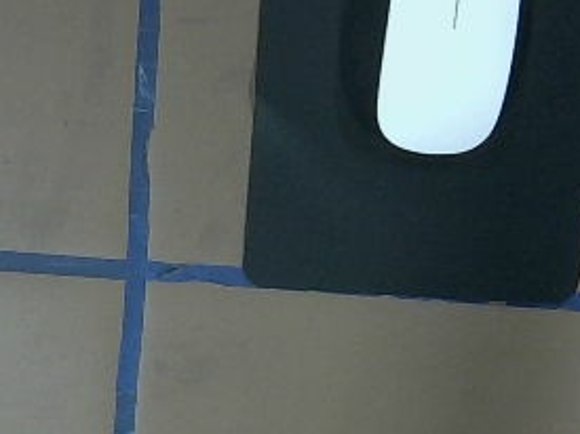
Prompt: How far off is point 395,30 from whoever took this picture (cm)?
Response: 44.4

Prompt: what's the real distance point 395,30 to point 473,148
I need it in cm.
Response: 7.2

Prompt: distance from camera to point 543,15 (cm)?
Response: 46.8

